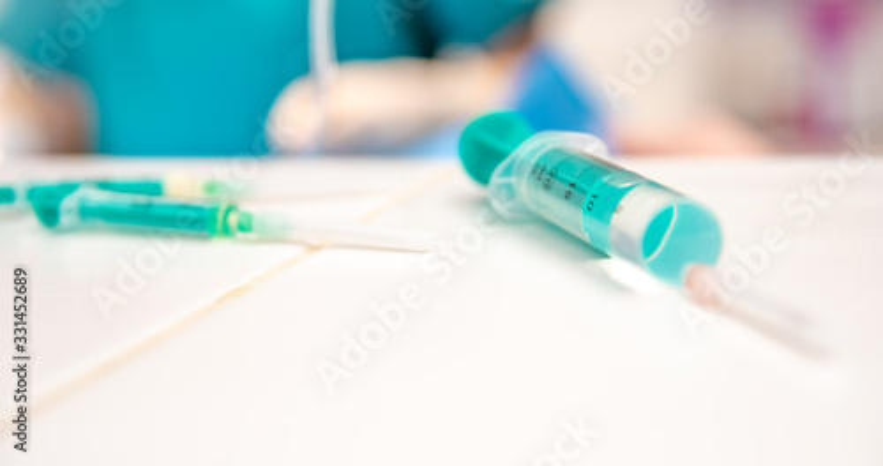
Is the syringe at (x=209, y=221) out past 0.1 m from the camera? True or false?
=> True
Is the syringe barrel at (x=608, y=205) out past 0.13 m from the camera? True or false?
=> True
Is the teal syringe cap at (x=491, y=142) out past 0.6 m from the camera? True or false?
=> False
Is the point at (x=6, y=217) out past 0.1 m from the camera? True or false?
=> True
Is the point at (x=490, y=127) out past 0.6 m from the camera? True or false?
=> False
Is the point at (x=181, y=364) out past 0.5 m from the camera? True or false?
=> False
